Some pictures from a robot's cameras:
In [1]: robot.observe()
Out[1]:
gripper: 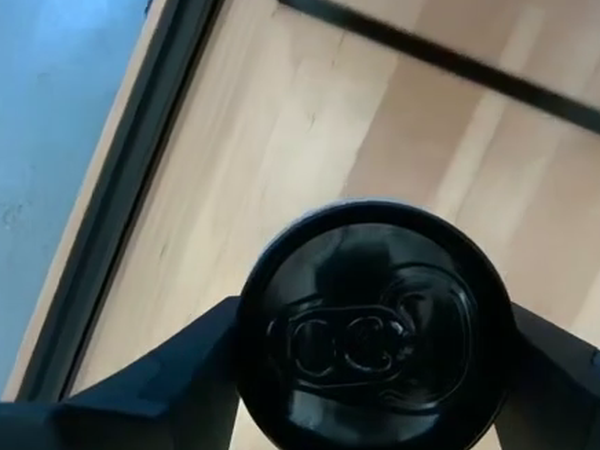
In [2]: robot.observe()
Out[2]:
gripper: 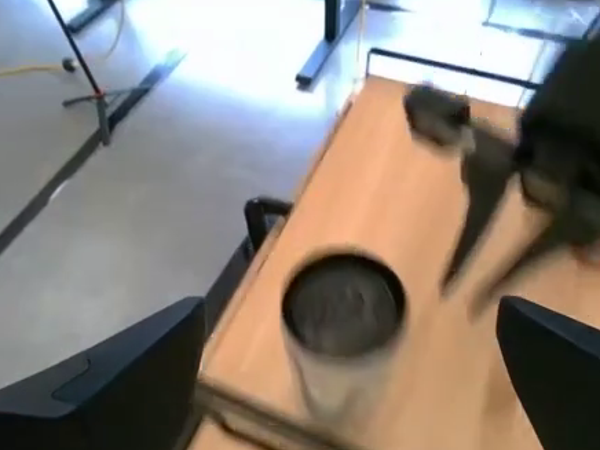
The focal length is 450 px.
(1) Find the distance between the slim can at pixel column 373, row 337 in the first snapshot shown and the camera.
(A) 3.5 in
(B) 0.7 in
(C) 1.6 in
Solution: A
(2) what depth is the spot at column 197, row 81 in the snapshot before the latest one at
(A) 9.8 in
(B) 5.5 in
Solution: A
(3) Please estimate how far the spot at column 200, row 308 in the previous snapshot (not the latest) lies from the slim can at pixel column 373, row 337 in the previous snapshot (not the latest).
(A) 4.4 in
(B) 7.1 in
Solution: B
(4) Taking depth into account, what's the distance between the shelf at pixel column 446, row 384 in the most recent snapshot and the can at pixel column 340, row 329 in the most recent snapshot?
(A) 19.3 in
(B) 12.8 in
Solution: B
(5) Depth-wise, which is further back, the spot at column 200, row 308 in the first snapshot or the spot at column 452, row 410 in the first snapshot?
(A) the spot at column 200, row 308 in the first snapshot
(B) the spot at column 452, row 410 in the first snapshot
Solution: A
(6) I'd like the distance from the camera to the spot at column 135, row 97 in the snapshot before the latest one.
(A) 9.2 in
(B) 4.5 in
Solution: A
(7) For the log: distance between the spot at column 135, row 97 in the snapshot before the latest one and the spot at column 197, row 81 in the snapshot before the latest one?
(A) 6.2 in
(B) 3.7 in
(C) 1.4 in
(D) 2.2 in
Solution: C
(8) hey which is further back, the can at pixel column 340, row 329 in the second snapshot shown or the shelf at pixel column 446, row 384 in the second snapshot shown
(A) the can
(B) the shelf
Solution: B
